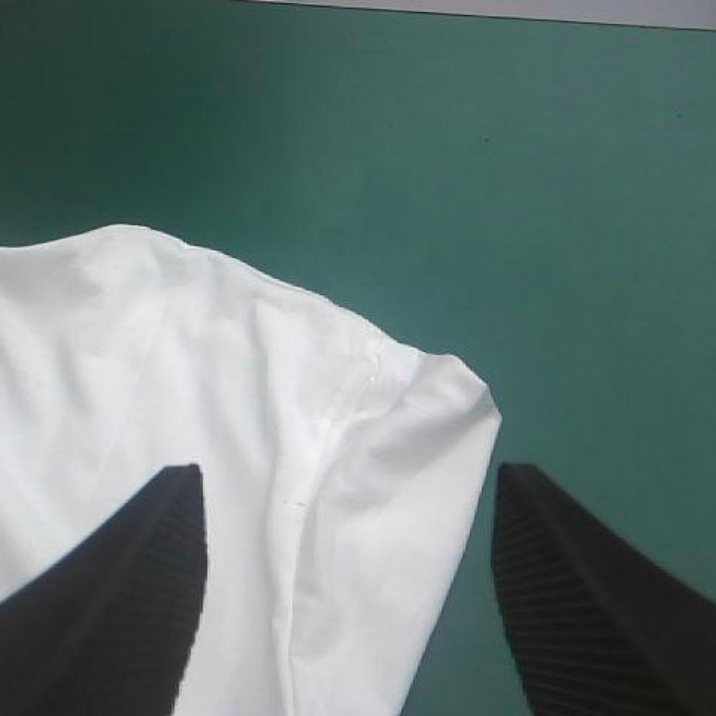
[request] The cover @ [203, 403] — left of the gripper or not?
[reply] Yes
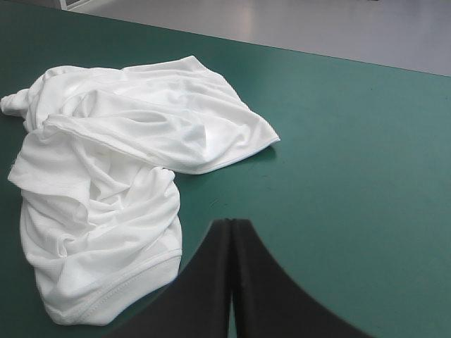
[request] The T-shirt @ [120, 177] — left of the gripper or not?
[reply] Yes
